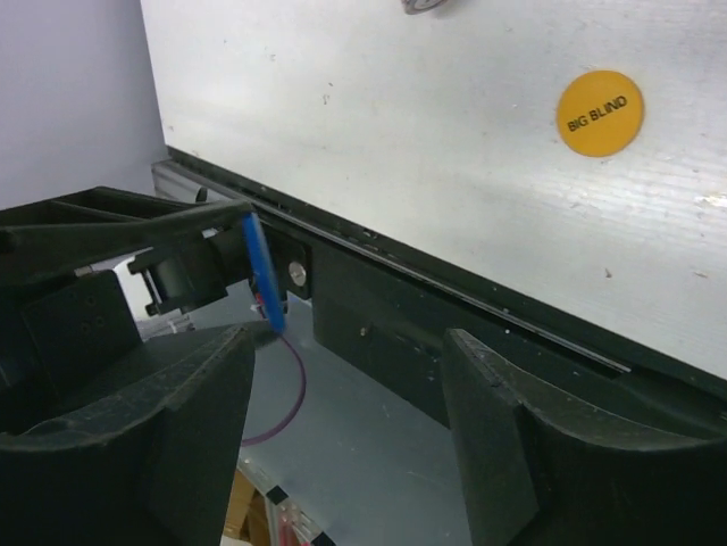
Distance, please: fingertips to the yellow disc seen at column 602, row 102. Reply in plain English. Around 223 mm to the yellow disc seen at column 602, row 102.
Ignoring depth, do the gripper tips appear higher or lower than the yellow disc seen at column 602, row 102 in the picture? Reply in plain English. In the picture, the gripper tips appear lower than the yellow disc seen at column 602, row 102.
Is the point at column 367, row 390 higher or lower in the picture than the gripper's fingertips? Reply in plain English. In the picture, the point at column 367, row 390 appears lower than the gripper's fingertips.
